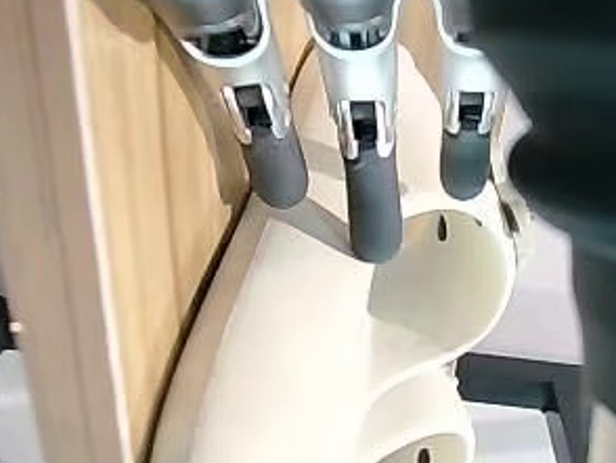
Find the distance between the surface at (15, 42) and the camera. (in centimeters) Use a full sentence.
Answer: The surface at (15, 42) is at a depth of 7.1 cm.
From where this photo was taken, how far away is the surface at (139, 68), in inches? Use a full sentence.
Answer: The surface at (139, 68) is at a depth of 3.6 in.
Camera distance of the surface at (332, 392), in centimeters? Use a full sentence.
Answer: Along the camera's viewing axis, the surface at (332, 392) is 11.5 cm out.
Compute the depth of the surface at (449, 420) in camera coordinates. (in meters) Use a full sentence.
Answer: The estimated depth of the surface at (449, 420) from the camera is 0.201 m.
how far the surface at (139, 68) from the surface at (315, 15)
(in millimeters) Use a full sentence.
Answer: The surface at (139, 68) and the surface at (315, 15) are 24 mm apart.
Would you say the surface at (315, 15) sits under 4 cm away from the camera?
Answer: nope
